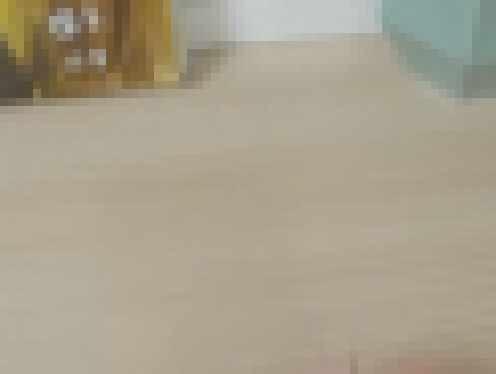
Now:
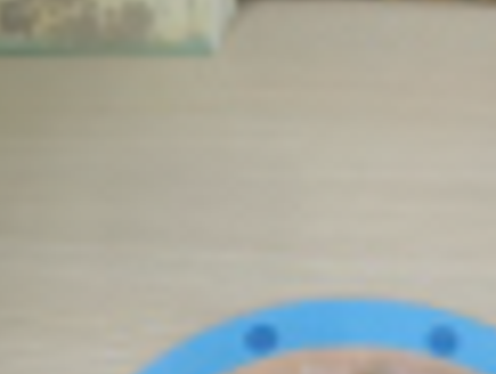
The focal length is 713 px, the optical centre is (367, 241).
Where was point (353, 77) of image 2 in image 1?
out of view
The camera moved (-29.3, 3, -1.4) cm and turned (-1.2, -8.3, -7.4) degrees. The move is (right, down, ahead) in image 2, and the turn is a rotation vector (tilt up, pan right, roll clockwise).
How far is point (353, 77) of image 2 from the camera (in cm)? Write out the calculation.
Match in image 1: out of view, so can't triangulate
Estimated depth ≈ 35.7 cm
